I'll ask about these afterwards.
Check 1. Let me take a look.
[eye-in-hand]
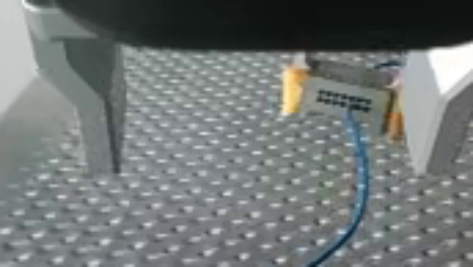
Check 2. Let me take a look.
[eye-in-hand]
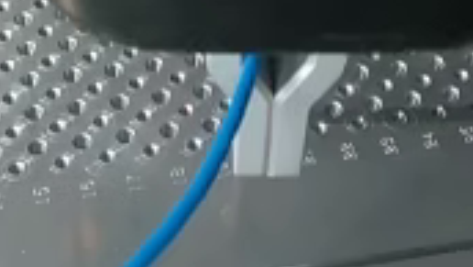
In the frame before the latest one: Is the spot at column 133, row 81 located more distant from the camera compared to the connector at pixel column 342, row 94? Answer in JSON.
{"answer": true}

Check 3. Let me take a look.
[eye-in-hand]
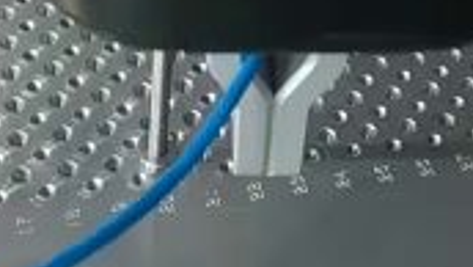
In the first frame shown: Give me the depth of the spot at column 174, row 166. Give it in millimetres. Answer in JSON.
{"answer_mm": 541}

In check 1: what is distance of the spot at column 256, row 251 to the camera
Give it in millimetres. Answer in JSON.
{"answer_mm": 461}

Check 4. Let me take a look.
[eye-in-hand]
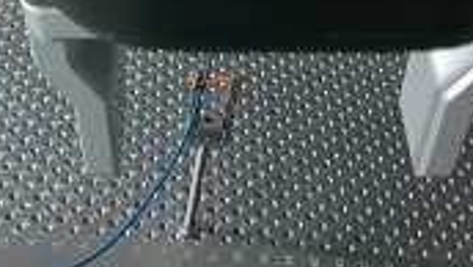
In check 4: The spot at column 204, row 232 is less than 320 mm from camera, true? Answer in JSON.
{"answer": false}

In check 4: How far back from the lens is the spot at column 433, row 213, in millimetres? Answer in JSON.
{"answer_mm": 713}

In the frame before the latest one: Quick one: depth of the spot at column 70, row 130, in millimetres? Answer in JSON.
{"answer_mm": 377}

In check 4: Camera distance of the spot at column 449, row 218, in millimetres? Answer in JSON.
{"answer_mm": 711}

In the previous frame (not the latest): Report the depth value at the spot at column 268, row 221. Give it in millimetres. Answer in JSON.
{"answer_mm": 358}

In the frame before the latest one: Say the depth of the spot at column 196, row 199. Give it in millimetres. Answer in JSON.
{"answer_mm": 361}

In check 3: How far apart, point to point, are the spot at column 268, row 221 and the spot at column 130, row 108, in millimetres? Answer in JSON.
{"answer_mm": 86}

